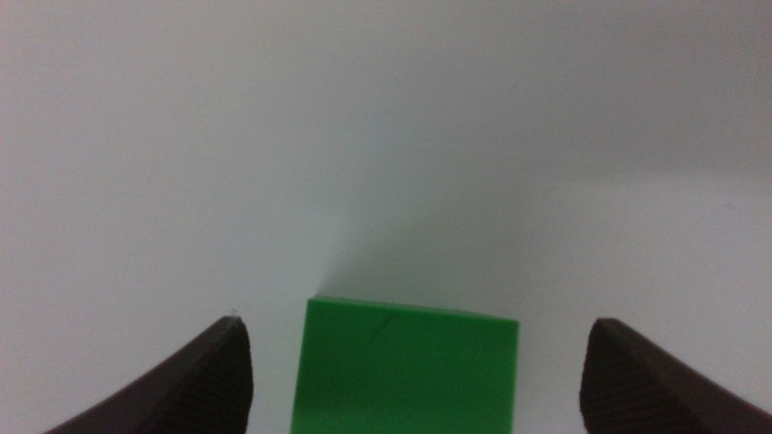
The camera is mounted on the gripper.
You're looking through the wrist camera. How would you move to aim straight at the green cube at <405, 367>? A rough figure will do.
Left: 0.00 m; down: 0.01 m
